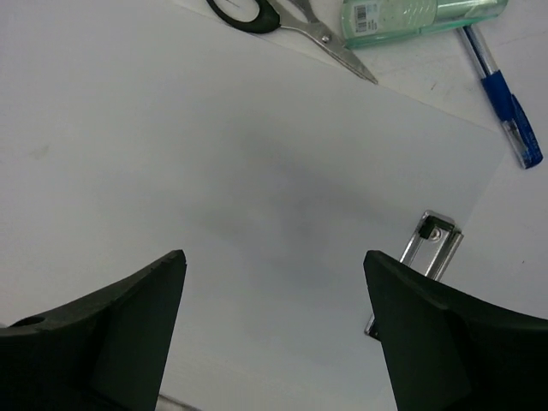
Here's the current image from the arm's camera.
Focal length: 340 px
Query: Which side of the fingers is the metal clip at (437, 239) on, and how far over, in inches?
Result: Right by 4.2 inches
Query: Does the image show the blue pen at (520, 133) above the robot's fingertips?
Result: Yes
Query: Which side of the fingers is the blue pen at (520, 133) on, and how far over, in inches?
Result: Right by 5.8 inches
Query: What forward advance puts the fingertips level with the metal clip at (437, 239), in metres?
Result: 0.048 metres
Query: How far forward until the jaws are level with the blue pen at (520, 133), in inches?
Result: 3.3 inches
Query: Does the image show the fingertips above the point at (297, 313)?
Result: Yes
